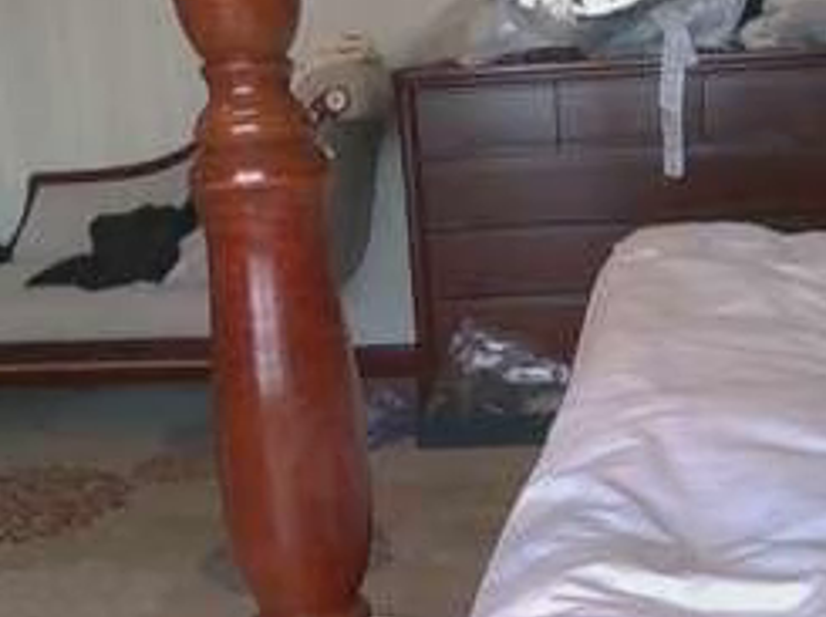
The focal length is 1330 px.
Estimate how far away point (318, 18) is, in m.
3.818
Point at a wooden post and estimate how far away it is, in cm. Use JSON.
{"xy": [284, 375], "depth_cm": 82.3}
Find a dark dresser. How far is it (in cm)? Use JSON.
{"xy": [534, 163], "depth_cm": 335.1}
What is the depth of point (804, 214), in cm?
331.9
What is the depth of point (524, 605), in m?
0.661
